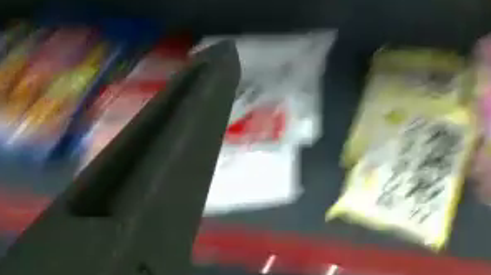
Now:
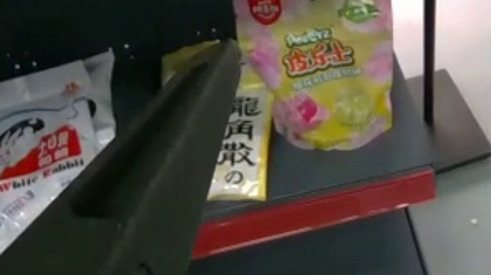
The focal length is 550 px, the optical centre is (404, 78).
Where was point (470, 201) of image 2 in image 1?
out of view
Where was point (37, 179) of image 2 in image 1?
[235, 152]
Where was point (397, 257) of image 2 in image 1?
out of view
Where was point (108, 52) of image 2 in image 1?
[332, 32]
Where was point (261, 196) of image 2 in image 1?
[437, 247]
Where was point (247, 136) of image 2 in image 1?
[440, 176]
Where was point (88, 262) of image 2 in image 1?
on the gripper
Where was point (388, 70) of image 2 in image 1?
out of view
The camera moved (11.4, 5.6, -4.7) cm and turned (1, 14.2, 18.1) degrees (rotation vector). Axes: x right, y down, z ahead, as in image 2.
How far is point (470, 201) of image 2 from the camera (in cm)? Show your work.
Same point in image 1: out of view, so can't triangulate
Depth ~ 121.1 cm
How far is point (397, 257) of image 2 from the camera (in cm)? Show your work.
Same point in image 1: out of view, so can't triangulate
Depth ~ 102.2 cm
